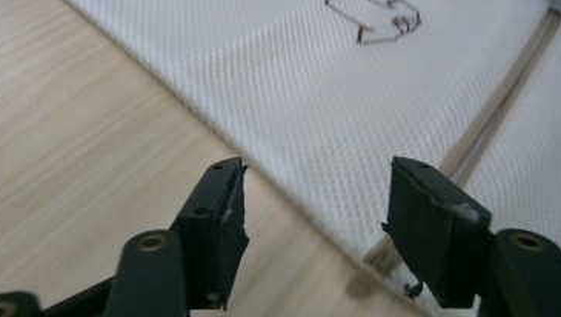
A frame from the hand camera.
Could you estimate how far the spot at [509, 93] is from the camera, in mm?
Approx. 216 mm
Could you estimate how far the cloth at pixel [272, 74] is from the camera, in mm?
Approx. 199 mm
Could you estimate how far the spot at [409, 179] is from the camera, in mm?
Approx. 88 mm
Could you estimate how far the spot at [53, 248] is from the camera, in mm?
Approx. 140 mm
Could you estimate how far the spot at [183, 173] is from the camera, in mm?
Approx. 163 mm
Could you estimate how far the spot at [282, 230] is from the camera, in mm?
Approx. 156 mm
Is the spot at [179, 179] farther from the camera than the spot at [94, 23]? Yes or no?
No
